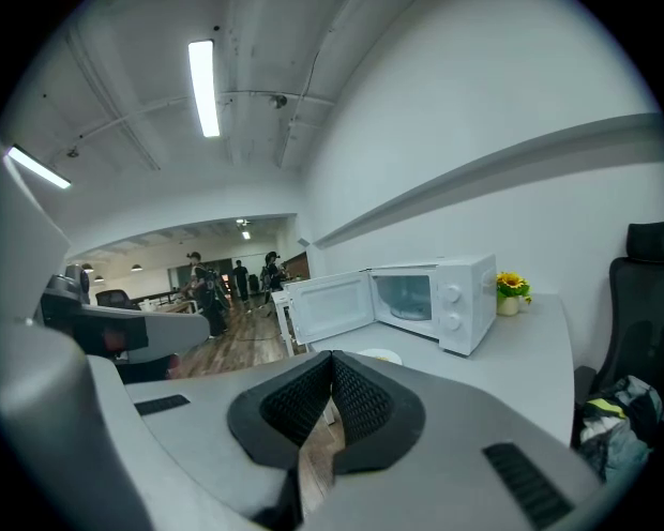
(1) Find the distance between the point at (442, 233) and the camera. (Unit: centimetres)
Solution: Approximately 101.8cm.
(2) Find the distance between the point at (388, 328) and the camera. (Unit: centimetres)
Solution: Approximately 63.2cm.
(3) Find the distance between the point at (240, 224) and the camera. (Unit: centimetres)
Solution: Approximately 476.4cm.
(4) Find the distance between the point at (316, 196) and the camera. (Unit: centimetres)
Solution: Approximately 252.0cm.
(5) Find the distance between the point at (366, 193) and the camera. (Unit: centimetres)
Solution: Approximately 145.6cm.
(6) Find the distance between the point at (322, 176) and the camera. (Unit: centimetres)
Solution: Approximately 219.5cm.
